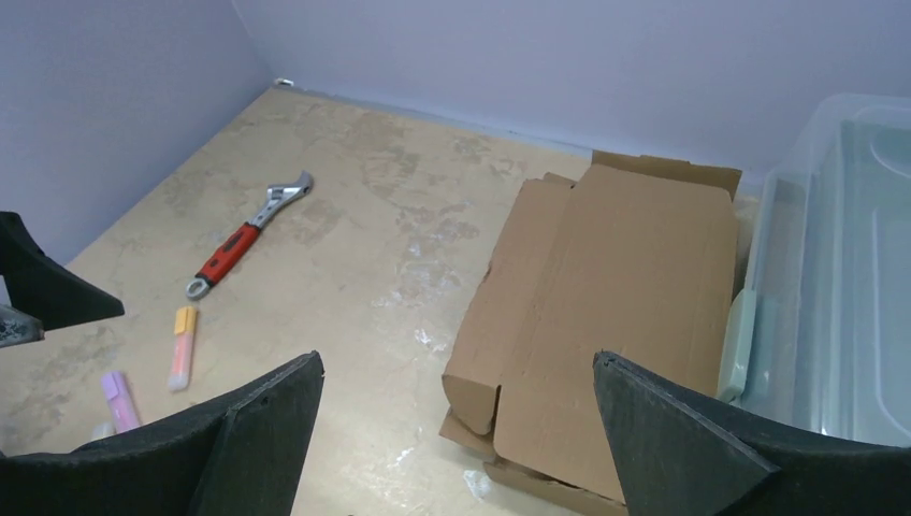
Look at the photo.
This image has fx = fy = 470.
Q1. Robot, is the cardboard at (608, 278) under 20 centimeters from your finger tips? Reply YES or NO.
A1. NO

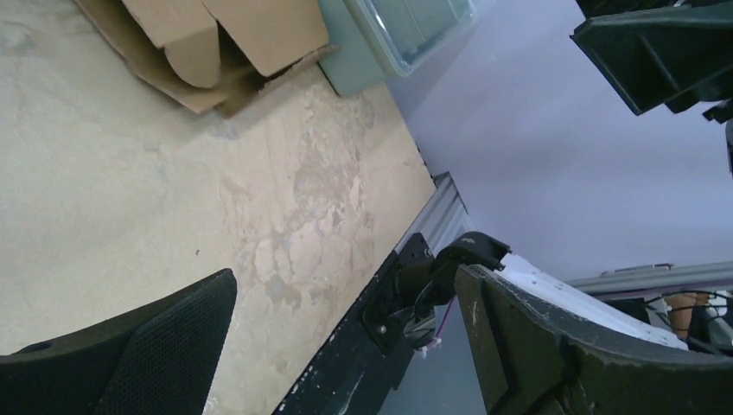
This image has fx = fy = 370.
Q2. Robot, is the plastic bin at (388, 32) under 20 centimeters from your finger tips? Reply YES or NO.
A2. NO

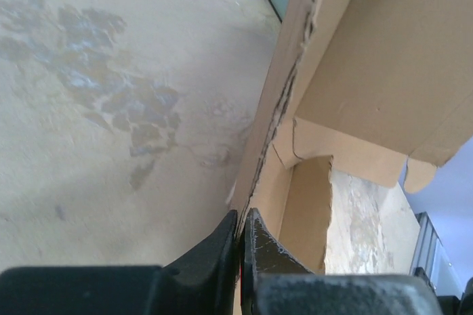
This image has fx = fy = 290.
Q3. Robot, is the cardboard at (387, 85) under 63 centimeters from your finger tips? Reply YES or NO.
A3. YES

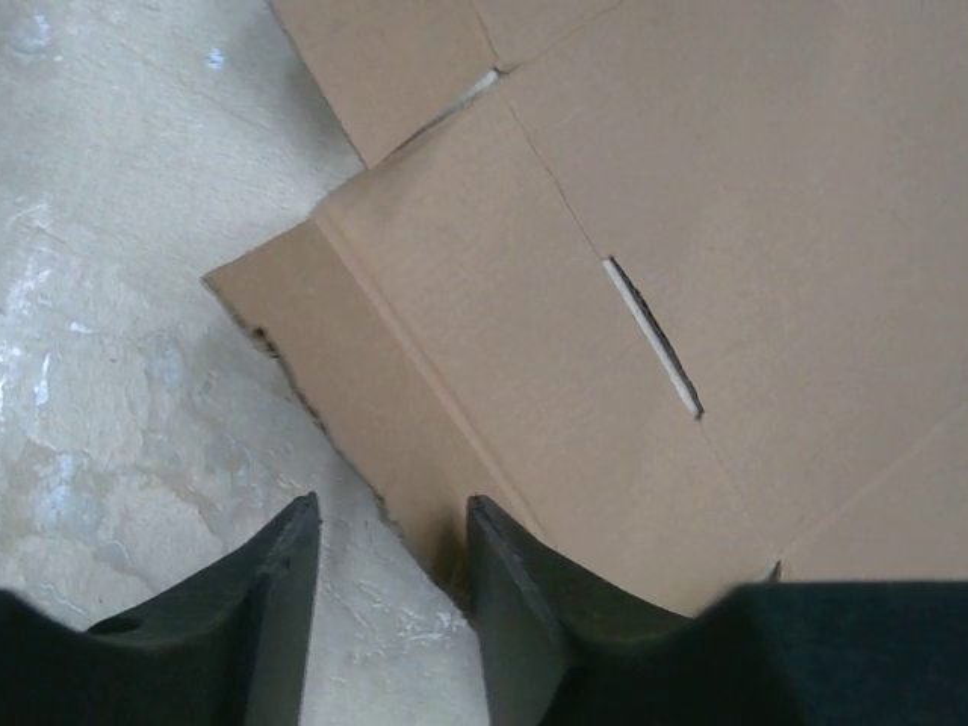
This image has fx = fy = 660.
Q4. Robot, is the cardboard at (770, 150) under 12 centimeters from your finger tips? Reply YES or NO.
A4. NO

